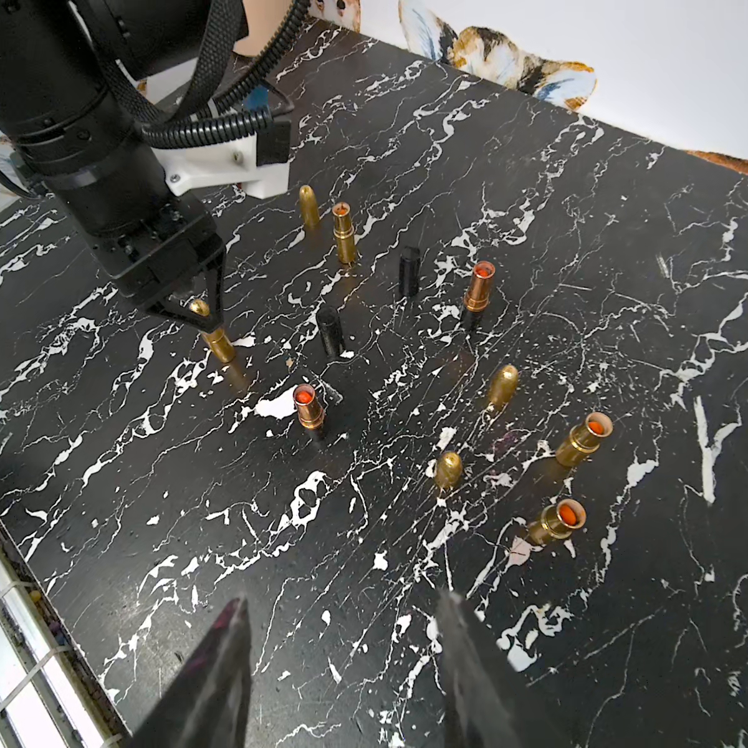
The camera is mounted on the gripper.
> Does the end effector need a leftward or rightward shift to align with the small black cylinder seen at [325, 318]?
left
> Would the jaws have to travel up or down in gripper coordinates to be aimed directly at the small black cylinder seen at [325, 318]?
down
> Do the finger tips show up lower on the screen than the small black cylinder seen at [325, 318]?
yes
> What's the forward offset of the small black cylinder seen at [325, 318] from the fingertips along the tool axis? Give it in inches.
11.0 in
